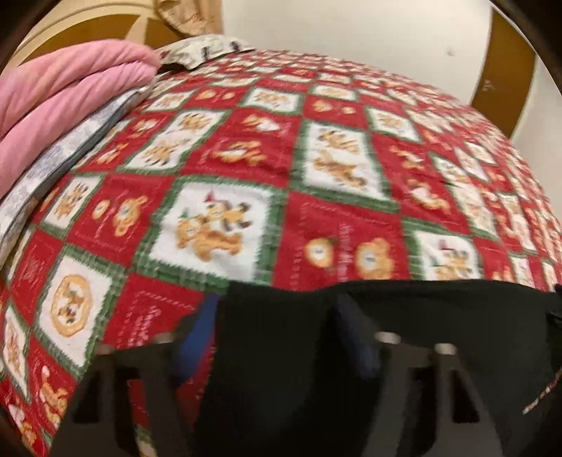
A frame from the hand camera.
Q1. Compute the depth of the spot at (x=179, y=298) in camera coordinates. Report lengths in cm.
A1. 11.4 cm or so.

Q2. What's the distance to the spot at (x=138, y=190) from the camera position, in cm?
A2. Roughly 16.3 cm.

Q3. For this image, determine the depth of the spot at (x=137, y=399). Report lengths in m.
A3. It's 0.074 m away.

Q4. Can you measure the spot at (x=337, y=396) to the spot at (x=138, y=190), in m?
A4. Estimated: 0.211 m.

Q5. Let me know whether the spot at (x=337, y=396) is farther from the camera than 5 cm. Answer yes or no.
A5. Yes.

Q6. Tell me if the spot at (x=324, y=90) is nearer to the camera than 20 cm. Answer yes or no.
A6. No.

